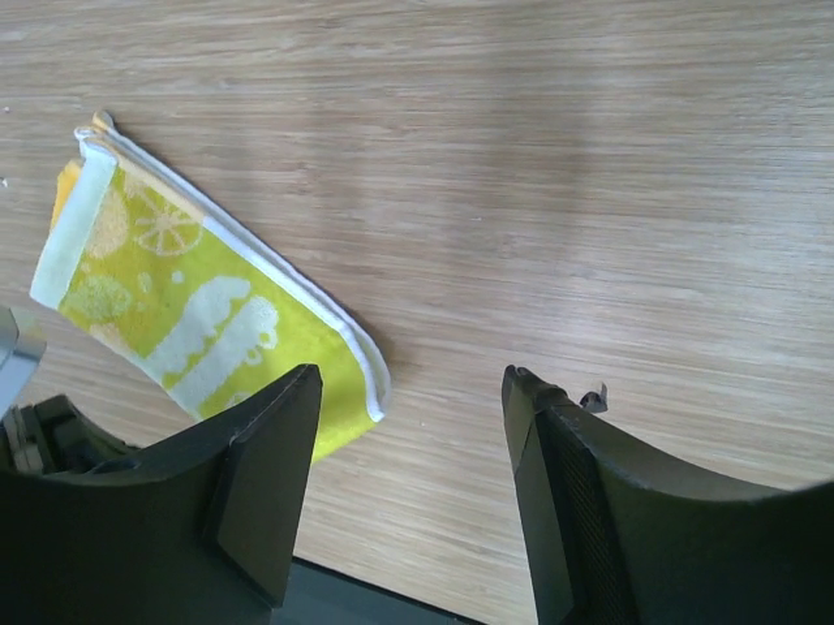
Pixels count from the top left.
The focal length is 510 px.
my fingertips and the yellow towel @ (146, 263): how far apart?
Around 22.1 centimeters to the yellow towel @ (146, 263).

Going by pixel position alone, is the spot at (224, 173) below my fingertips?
No.

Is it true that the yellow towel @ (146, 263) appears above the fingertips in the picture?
Yes.

